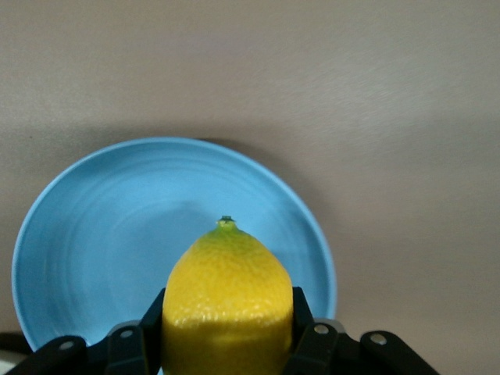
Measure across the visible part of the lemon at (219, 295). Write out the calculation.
True size ~ 5.2 cm
Edges: (164, 295), (291, 295)
Apparent size = 291 - 164 = 127 px
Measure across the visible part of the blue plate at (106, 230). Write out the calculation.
True size ~ 17.6 cm
Edges: (14, 253), (314, 219)
Apparent size = sqrt((314 - 14)**2 + (253 - 219)**2) = 302 px
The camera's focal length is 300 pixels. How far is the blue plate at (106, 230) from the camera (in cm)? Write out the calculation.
Distance = focal length * true size / apparent size = 300 * 17.6 / 302 = 17.5 cm
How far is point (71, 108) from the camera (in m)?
0.187
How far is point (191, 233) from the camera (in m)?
0.194
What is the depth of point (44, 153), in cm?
19.3
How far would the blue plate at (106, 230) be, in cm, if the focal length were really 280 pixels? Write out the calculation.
Distance = focal length * true size / apparent size = 280 * 17.6 / 302 = 16.3 cm
